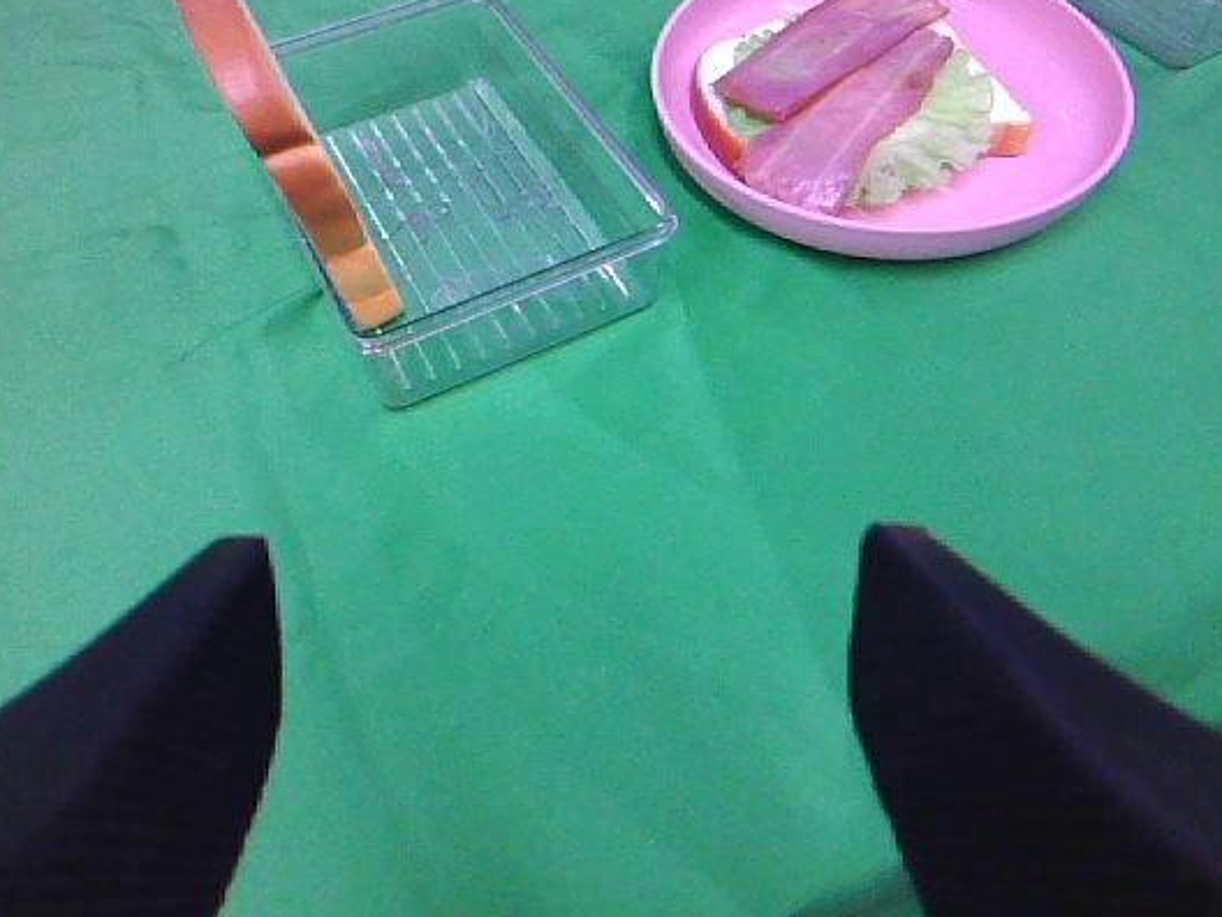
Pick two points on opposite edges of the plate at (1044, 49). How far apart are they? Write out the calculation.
True size ≈ 20.7 cm
Edges: (656, 98), (1132, 98)
Apparent size = 1132 − 656 = 476 px
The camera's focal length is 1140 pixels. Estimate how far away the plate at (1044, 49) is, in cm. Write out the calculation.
Depth = focal length × true size / apparent size = 1140 × 20.7 / 476 = 49.6 cm
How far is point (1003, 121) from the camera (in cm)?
50.7
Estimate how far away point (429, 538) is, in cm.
40.7
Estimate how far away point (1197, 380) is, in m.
0.44
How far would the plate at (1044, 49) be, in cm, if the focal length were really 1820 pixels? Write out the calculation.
Depth = focal length × true size / apparent size = 1820 × 20.7 / 476 = 79.1 cm
